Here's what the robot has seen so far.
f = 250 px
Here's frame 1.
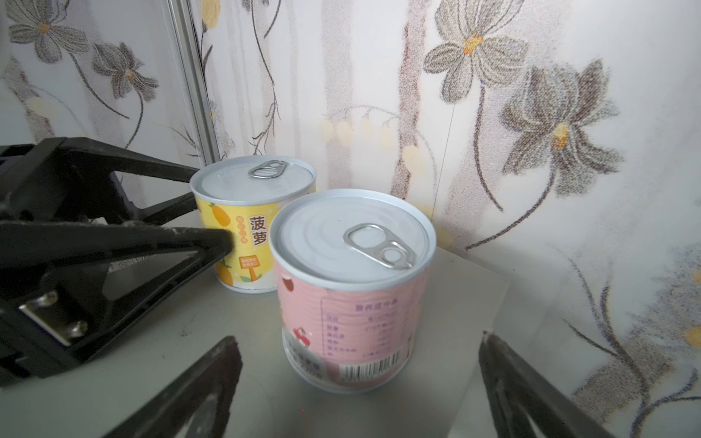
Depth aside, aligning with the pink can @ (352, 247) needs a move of 0.2 cm left and 2.8 cm up.
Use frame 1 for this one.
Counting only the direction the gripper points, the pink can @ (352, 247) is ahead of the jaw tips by 2.5 cm.
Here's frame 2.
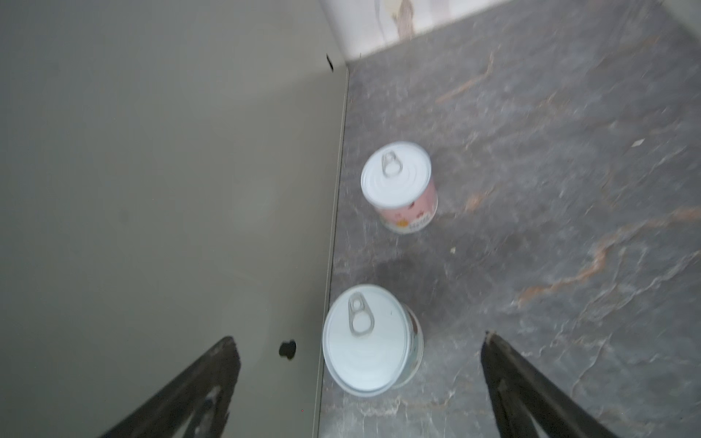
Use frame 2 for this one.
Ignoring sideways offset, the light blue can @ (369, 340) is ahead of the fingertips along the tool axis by 7.1 cm.
